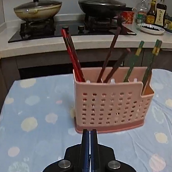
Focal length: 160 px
> depth of the holder at (112, 103)
Measure in centimetres. Return JSON.
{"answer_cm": 32}
> how far between the holder at (112, 103) and the tablecloth at (44, 130)
Measure in centimetres. Return JSON.
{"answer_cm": 18}
> Give the 3D distance separating the point at (123, 88) and the point at (20, 67). Measure in centimetres. Return JSON.
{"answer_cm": 64}
> For this image, determine the depth of the tablecloth at (44, 130). Measure in centimetres. Return JSON.
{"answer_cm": 37}
> As seen in the photo, which lies farther from the camera: the point at (68, 108) or the point at (20, 67)? Return JSON.
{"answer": "point at (20, 67)"}
